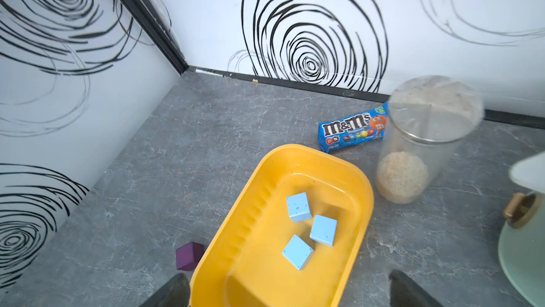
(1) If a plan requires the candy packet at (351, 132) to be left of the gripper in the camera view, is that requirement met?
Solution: No
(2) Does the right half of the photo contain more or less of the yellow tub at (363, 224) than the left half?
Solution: More
